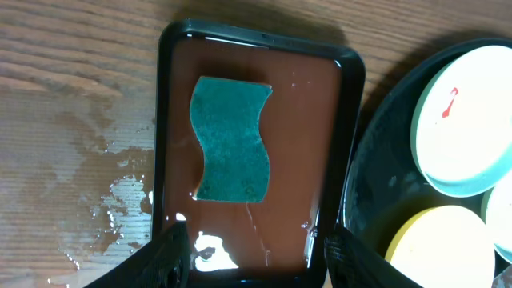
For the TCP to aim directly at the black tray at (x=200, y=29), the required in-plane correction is 5 centimetres left and 6 centimetres up.
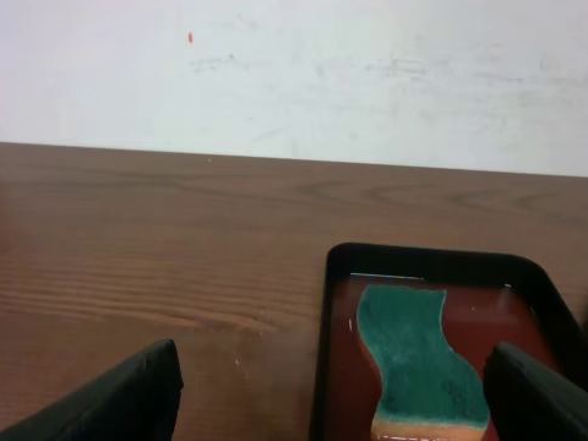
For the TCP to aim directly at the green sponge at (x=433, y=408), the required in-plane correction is 6 centimetres right and 13 centimetres down.
